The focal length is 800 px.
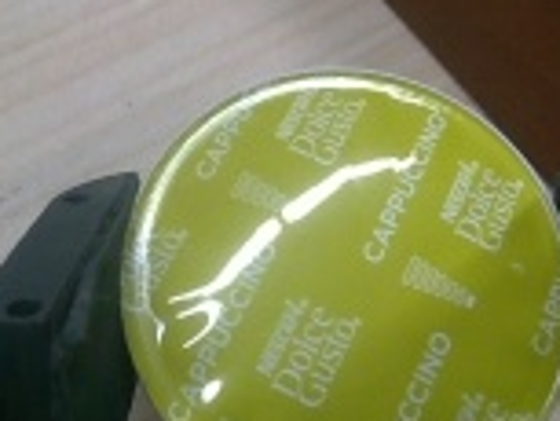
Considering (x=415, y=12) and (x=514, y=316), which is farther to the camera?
(x=415, y=12)

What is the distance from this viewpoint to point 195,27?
0.154 m

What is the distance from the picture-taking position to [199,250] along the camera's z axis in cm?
8.5

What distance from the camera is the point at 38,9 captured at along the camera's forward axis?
15.0cm

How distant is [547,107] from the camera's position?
138 mm

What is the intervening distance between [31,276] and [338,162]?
0.113ft

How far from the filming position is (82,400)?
7.4 centimetres

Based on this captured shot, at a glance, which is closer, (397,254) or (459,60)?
(397,254)

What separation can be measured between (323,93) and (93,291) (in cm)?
3.4

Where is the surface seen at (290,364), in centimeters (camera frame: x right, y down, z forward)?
(0.1, 1.6, 8.1)

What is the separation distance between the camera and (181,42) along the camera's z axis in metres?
0.152

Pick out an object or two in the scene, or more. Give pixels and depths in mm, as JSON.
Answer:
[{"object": "yellow-green coffee capsule", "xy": [345, 294], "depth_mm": 83}]

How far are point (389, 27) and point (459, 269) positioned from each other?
0.088 m

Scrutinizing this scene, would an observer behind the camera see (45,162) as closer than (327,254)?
No

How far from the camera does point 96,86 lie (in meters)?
0.146

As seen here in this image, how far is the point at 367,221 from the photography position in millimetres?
86

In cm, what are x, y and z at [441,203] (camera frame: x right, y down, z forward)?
(1.7, -0.1, 8.7)

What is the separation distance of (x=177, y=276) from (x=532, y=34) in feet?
0.265
